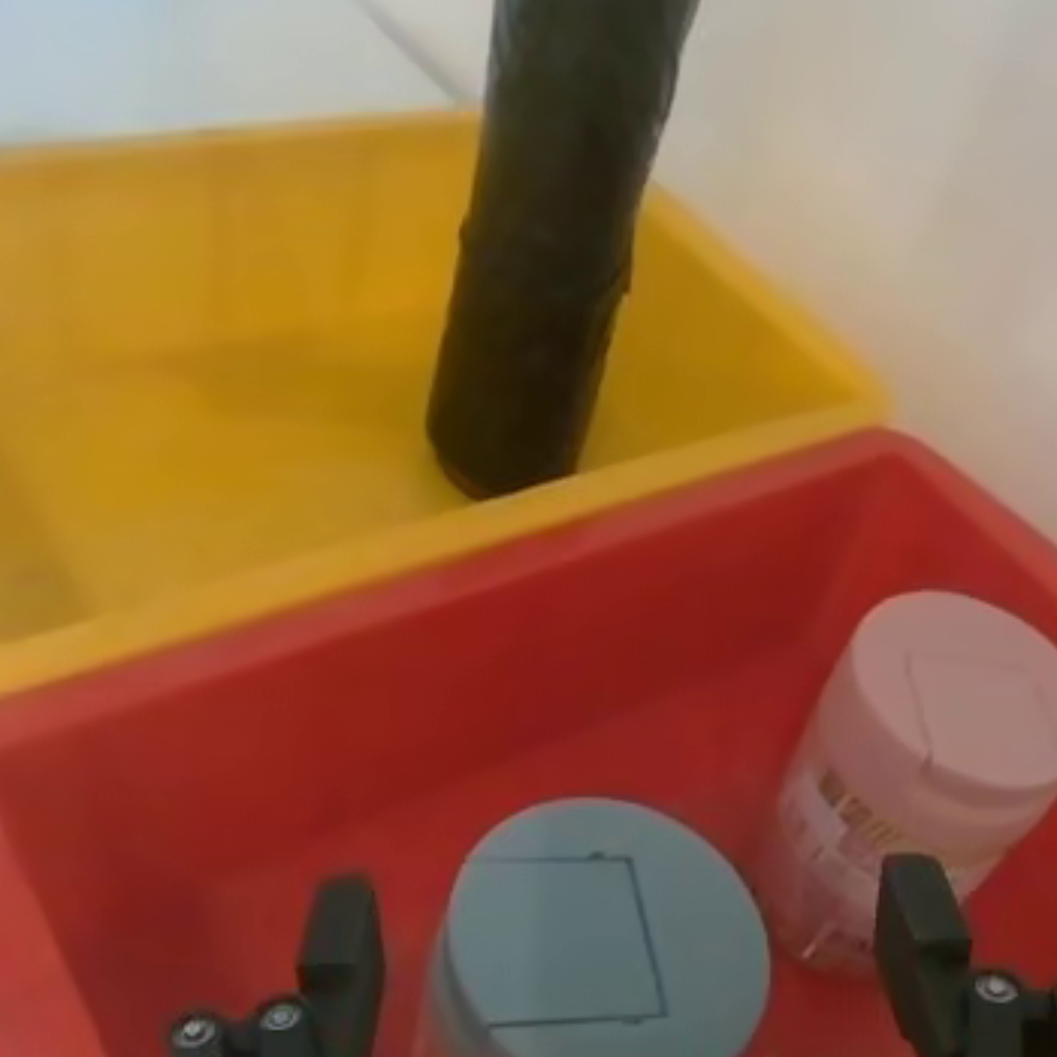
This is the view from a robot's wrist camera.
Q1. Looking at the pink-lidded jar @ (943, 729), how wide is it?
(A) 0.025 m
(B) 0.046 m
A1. (B) 0.046 m

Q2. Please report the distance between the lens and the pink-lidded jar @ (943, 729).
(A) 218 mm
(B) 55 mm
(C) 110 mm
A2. (A) 218 mm

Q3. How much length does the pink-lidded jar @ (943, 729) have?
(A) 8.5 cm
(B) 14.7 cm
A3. (A) 8.5 cm

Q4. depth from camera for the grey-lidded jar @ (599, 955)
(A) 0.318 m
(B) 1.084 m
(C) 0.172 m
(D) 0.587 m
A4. (C) 0.172 m

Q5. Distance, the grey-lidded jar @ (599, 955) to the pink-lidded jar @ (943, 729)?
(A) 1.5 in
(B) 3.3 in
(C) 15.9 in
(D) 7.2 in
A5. (B) 3.3 in

